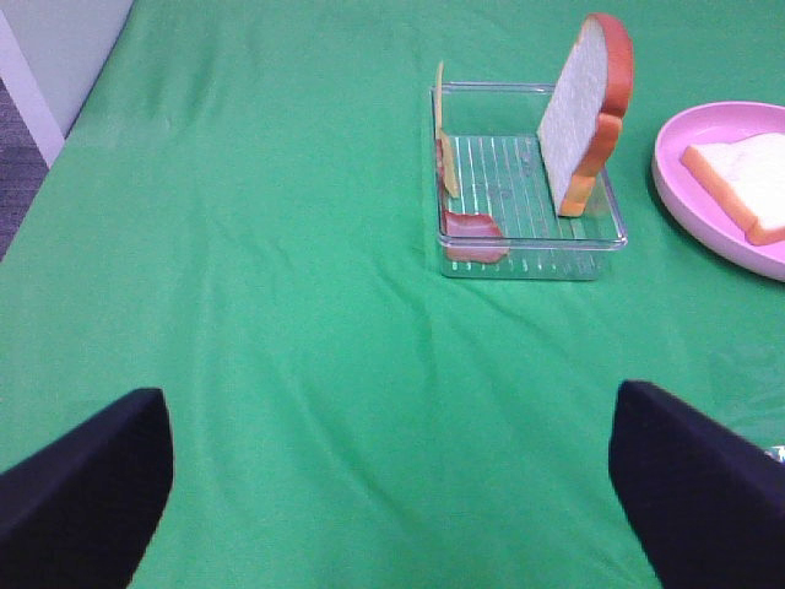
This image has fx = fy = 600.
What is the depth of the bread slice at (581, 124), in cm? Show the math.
True span ≈ 14.0 cm
Edge pixels: (552, 197), (622, 24)
Span in the image = √((622 − 552)² + (197 − 24)²) = 187 px
Distance from the camera = focal length × true span ÷ span in the image = 600 × 14.0 ÷ 187 = 44.9 cm
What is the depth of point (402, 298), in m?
0.449
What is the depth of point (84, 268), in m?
0.459
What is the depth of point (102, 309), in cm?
43.5
